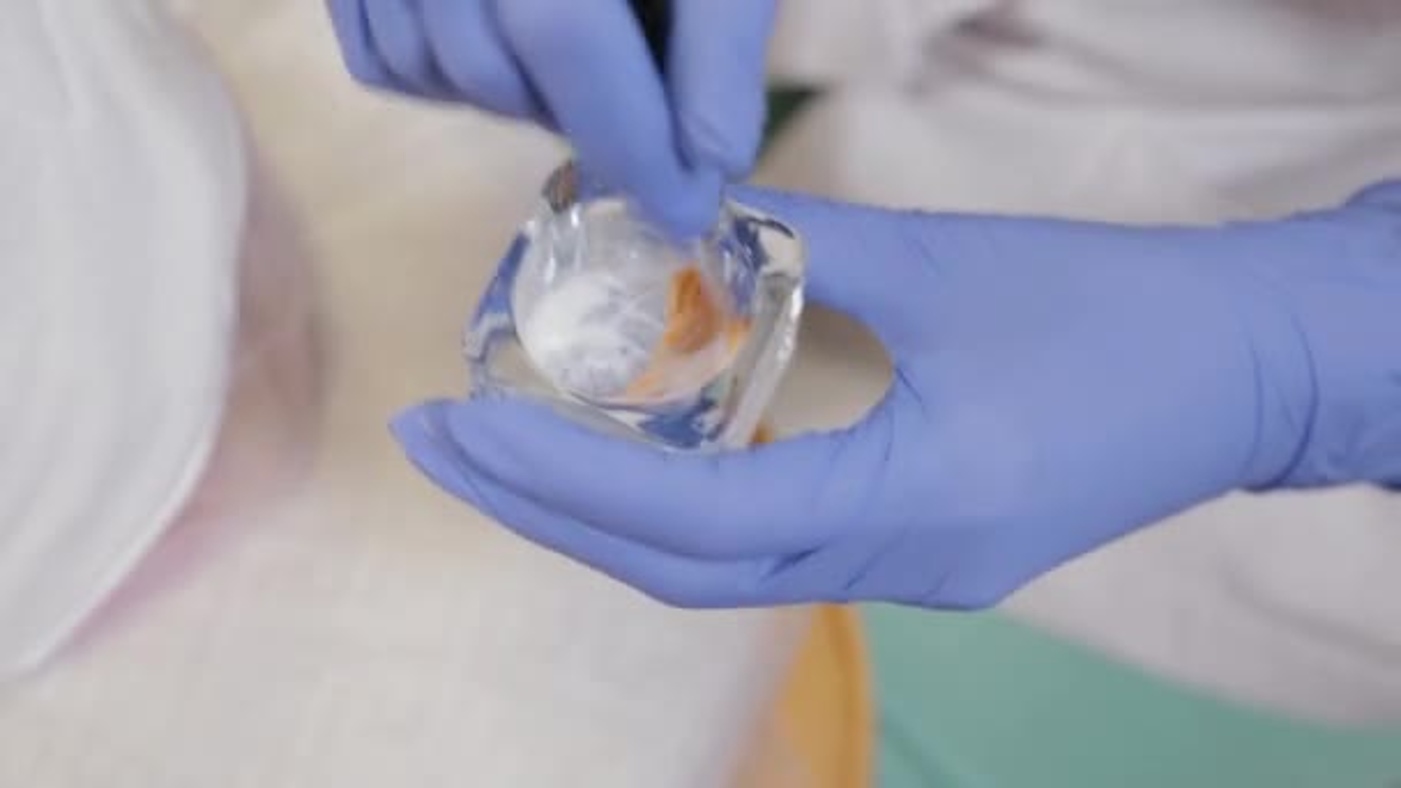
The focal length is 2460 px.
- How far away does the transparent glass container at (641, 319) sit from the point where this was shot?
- About 437 mm from the camera.
